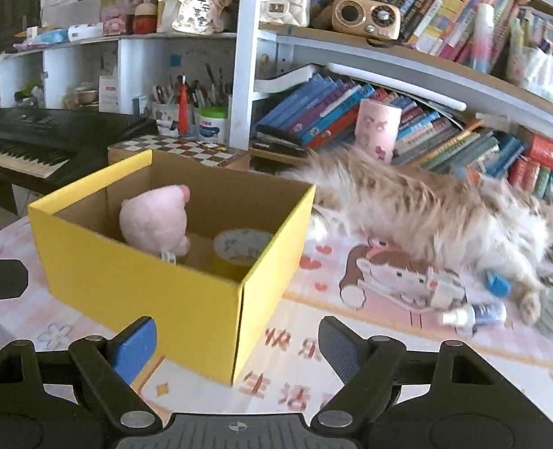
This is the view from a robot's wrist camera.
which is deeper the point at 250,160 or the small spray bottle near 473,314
the point at 250,160
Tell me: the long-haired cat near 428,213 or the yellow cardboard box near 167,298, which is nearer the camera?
the yellow cardboard box
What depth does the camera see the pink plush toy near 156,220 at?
about 32.5 centimeters
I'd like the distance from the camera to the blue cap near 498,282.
about 44.0 centimeters
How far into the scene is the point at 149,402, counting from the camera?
about 23.4 centimeters
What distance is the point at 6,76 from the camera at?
about 98.1 centimeters
